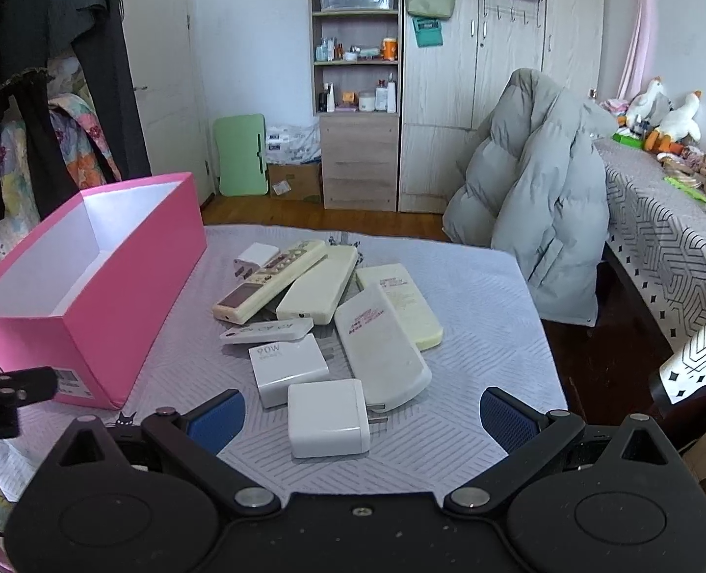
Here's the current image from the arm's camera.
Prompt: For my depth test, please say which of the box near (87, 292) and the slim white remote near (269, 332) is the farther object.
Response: slim white remote

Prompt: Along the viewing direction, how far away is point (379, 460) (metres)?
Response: 0.233

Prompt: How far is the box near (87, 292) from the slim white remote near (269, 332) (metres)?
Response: 0.159

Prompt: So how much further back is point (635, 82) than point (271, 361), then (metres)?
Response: 0.861

